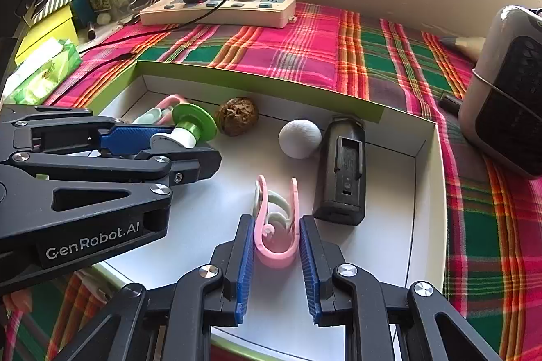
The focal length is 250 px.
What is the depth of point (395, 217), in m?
0.132
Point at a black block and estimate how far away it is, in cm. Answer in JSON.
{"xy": [342, 172], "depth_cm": 12.8}
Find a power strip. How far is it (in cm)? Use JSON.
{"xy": [221, 13], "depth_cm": 30.2}
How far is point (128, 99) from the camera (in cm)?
18.8
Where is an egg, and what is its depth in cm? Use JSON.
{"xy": [300, 138], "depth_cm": 14.5}
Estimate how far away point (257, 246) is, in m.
0.106
